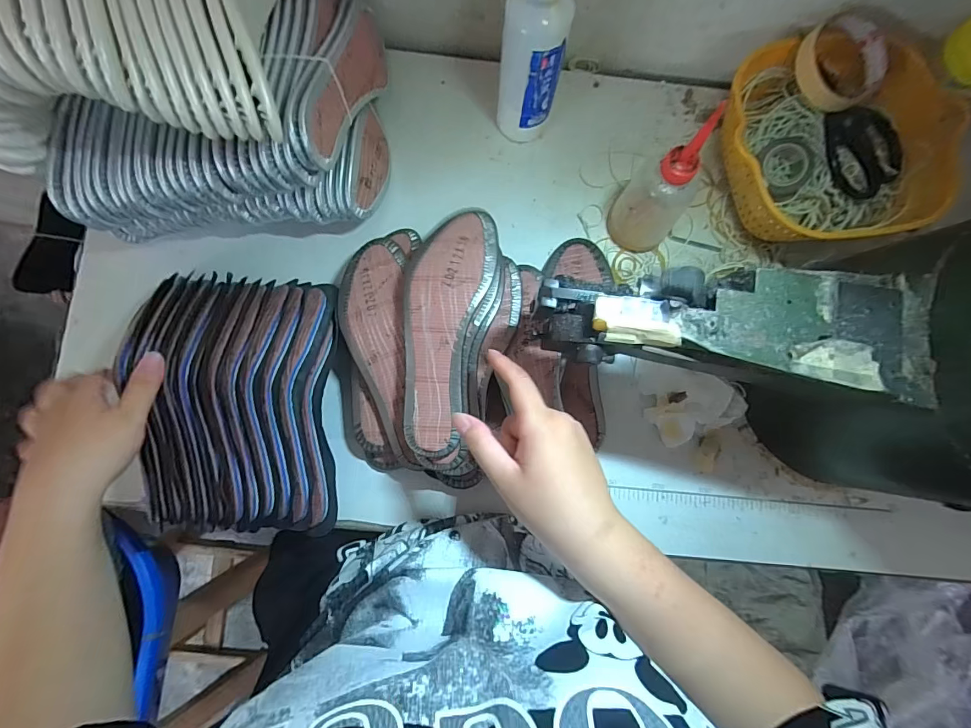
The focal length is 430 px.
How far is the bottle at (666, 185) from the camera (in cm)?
40.2
